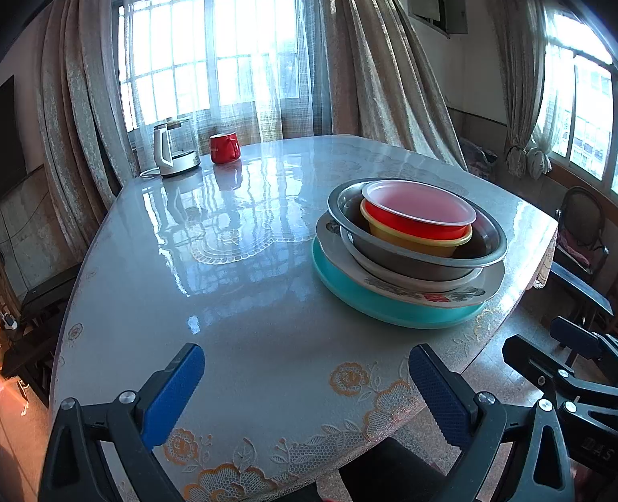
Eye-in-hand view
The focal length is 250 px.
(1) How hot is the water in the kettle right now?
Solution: Can't tell from a photo.
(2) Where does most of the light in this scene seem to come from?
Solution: Bright daylight comes in through the windows, leaving parts of the room in shadow.
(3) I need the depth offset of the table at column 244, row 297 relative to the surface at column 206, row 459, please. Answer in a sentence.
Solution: The table at column 244, row 297 sits 11.9 centimeters further back.
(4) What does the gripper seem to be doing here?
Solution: Possibly stacking or unstacking bowls and plates.
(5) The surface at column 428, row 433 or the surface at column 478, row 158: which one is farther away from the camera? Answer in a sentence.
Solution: The surface at column 478, row 158 is further away.
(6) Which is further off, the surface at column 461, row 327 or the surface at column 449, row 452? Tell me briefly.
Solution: The surface at column 449, row 452, by depth.
